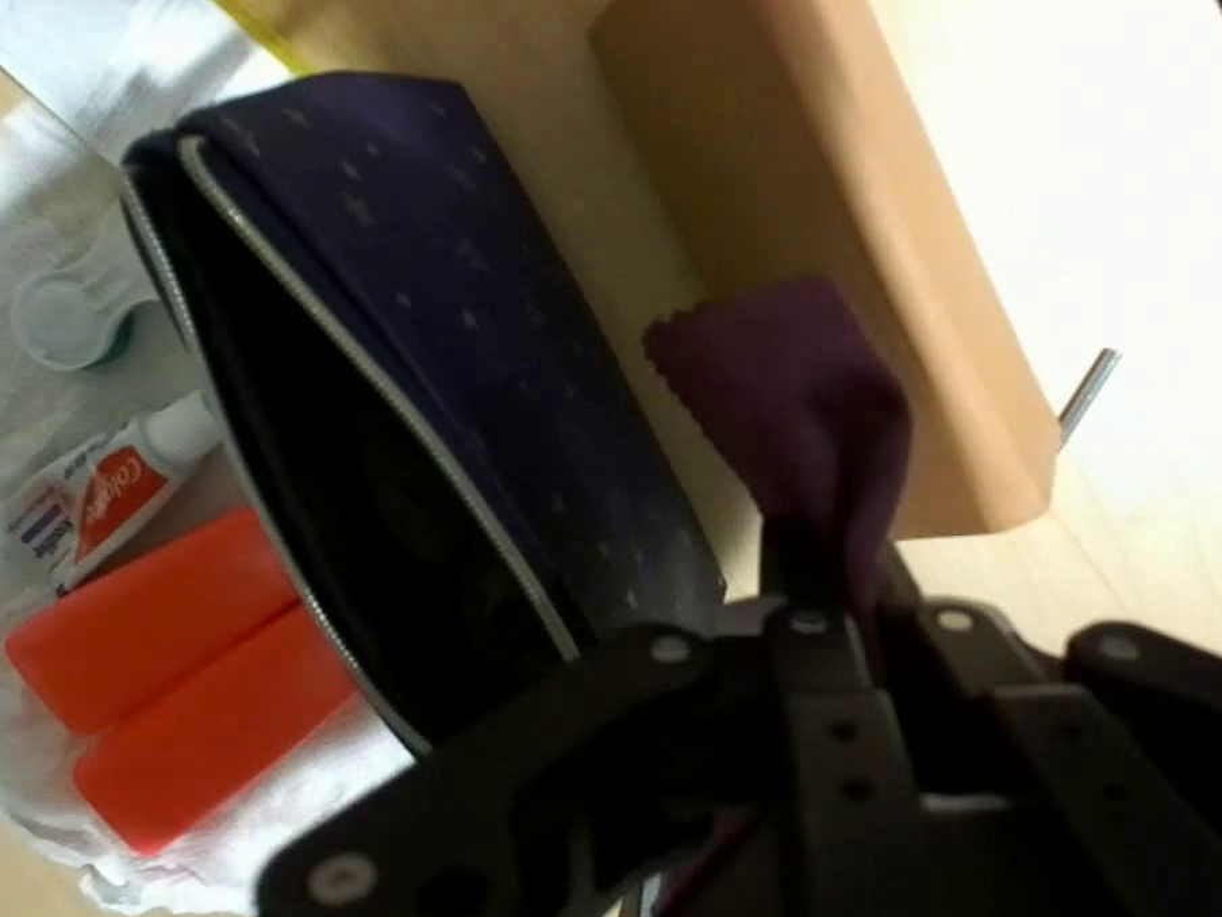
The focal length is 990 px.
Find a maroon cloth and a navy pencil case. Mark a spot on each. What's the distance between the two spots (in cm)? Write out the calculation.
Maroon cloth: pixel (765, 360), depth ≈ 15.5 cm
Navy pencil case: pixel (502, 475), depth ≈ 19.0 cm
Offset across the image ≈ 5.0 cm
Depth offset = 19.0 - 15.5 = 3.5 cm
Distance = sqrt(offset across the image^2 + depth offset^2) = sqrt(5.0^2 + 3.5^2) = 6.1 cm
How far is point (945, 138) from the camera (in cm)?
27.8
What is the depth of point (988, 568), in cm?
30.9
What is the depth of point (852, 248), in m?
0.231
